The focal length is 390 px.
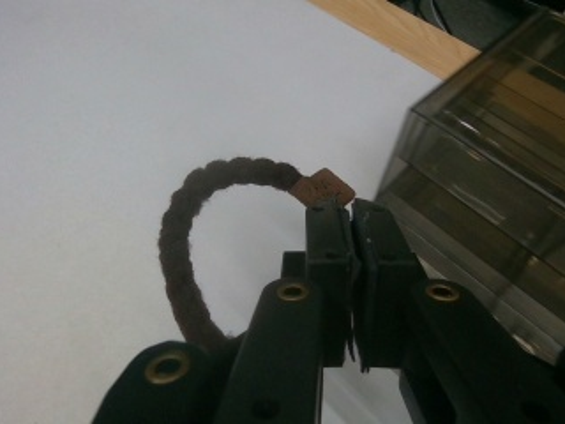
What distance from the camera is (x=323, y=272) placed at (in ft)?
0.248

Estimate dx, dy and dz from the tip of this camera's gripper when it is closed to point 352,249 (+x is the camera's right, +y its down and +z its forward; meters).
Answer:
(-0.001, 0.002, -0.028)

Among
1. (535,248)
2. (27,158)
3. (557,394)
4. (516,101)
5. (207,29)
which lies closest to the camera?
(557,394)

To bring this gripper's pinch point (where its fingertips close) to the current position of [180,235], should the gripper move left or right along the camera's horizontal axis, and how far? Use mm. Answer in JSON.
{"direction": "left", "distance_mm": 39}

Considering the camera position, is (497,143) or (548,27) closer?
(497,143)

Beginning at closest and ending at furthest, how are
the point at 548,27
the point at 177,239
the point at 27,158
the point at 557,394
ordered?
the point at 557,394, the point at 177,239, the point at 548,27, the point at 27,158

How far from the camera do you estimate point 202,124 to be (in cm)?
29.8

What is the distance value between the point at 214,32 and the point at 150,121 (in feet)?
0.394

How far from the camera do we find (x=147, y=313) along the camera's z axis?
0.220 m

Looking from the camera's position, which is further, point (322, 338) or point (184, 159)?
point (184, 159)

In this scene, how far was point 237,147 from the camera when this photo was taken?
0.286 meters

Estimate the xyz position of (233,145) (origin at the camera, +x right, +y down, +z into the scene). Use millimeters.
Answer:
(-35, -49, 287)

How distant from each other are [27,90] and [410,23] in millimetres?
369

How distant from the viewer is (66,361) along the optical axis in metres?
0.207

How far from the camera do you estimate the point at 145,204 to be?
0.259m

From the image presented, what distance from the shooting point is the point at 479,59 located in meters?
0.187

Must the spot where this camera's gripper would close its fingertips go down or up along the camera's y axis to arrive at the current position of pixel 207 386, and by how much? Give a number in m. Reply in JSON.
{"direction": "down", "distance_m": 0.019}

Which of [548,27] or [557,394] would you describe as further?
[548,27]

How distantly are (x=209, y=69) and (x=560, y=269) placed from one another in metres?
0.291

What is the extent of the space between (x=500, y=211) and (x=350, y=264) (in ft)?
0.385

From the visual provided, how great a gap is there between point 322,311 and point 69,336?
0.198 m

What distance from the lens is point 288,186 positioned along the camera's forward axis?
0.314ft

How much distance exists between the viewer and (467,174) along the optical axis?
163 mm

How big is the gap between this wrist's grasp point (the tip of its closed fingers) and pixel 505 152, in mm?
95

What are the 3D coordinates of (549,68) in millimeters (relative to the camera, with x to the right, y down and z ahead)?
(142, -77, 194)

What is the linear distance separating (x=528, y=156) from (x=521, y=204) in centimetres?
2.2

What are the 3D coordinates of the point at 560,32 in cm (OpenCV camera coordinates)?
(15.8, -10.2, 20.6)
